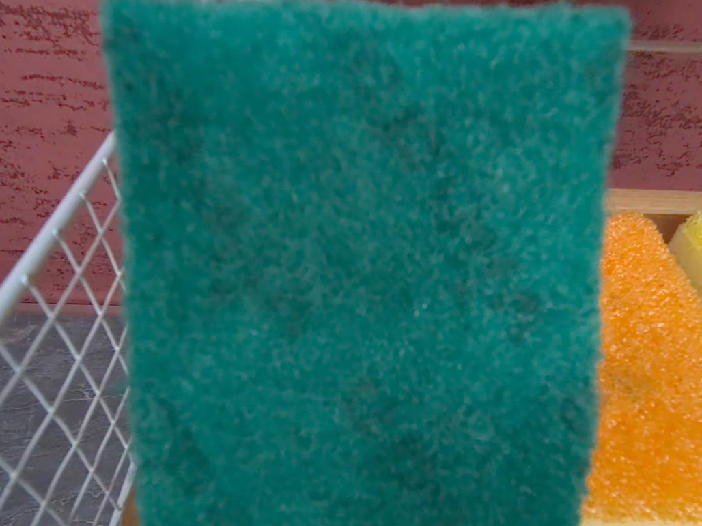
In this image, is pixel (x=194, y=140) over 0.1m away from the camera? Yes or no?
no
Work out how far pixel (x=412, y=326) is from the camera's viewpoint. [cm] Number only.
6
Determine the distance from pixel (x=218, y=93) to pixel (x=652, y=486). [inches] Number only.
5
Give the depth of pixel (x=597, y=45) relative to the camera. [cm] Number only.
6
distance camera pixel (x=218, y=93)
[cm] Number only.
6
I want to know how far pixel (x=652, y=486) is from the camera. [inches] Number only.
4
